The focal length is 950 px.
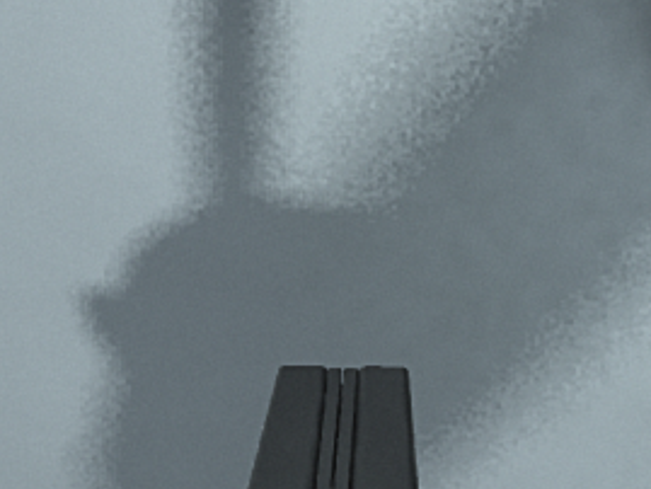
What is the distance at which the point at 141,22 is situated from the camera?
0.185m

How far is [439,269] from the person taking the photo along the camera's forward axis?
22.2cm

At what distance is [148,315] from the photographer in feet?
0.779

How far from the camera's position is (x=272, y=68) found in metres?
0.190

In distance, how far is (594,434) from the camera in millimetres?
256
